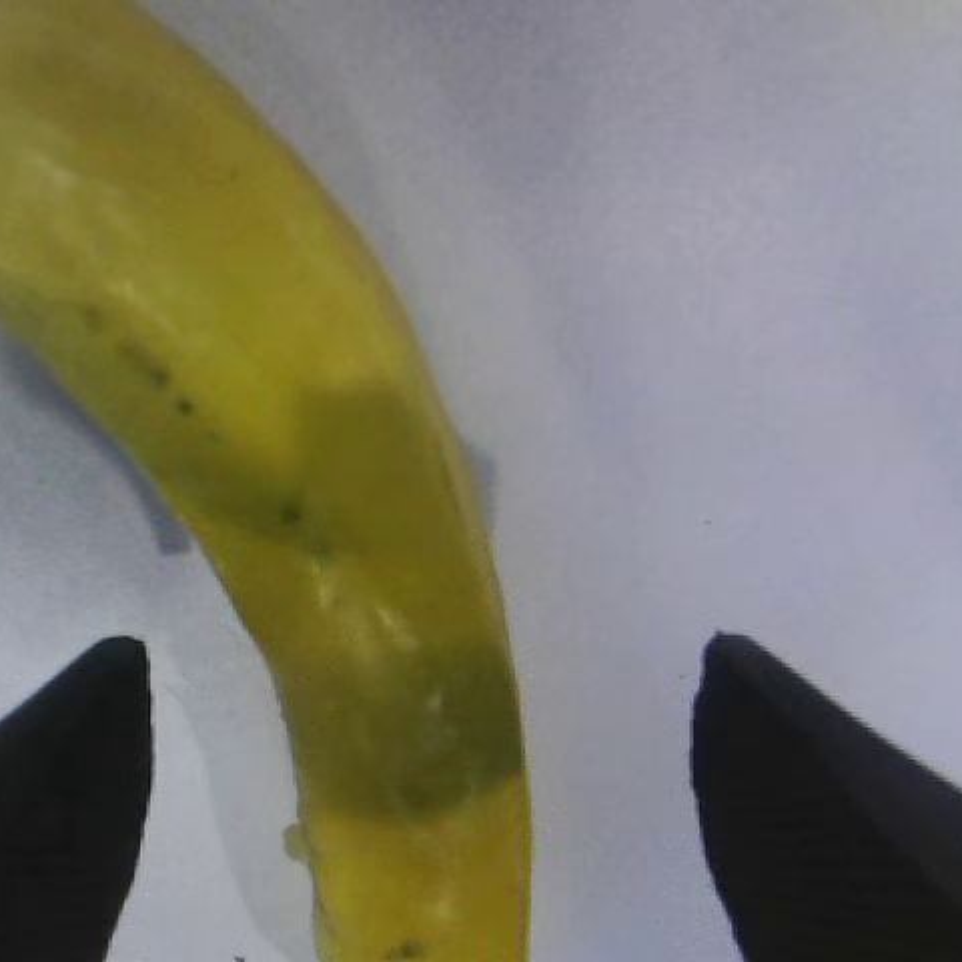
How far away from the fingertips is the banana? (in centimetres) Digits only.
7.4
